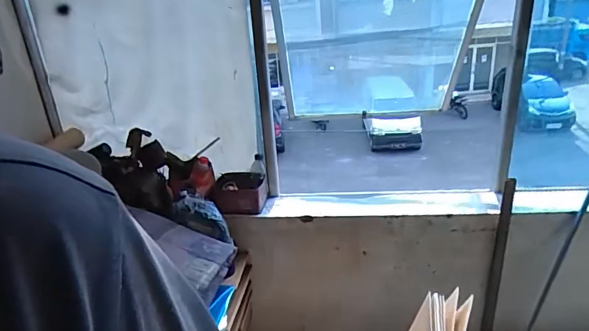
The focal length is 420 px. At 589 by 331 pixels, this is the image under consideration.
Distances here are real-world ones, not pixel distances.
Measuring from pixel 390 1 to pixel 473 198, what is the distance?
37.24 inches

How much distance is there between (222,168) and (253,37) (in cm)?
56.4

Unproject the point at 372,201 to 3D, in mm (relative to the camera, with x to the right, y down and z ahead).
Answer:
(303, 141, 1648)

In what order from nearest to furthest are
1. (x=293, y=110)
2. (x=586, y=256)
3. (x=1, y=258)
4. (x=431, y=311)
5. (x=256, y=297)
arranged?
(x=1, y=258) → (x=431, y=311) → (x=256, y=297) → (x=586, y=256) → (x=293, y=110)

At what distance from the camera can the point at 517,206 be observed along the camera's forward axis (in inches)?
60.27

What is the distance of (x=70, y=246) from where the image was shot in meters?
0.151

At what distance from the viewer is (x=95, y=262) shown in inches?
6.23

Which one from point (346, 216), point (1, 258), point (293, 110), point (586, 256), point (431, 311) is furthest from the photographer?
point (293, 110)

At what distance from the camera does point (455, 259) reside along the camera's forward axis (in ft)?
5.327

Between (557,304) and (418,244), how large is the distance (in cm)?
105.8

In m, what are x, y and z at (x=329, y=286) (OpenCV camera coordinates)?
(0.143, 0.502, 1.754)

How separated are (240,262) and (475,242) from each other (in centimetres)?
90.4

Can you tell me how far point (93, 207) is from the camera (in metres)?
0.169

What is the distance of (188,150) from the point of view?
1.844 meters

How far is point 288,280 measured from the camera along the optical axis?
69.18 inches

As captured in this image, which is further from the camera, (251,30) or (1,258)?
(251,30)

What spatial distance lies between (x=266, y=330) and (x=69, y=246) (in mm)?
1848

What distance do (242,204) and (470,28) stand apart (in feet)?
4.275

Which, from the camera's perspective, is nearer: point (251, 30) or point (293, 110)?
point (251, 30)

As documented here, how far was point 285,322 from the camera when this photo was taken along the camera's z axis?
6.064ft

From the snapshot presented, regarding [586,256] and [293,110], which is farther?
[293,110]

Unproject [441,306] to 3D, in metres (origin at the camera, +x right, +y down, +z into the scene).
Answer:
(0.401, 0.386, 1.161)

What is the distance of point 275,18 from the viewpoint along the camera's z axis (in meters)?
2.177
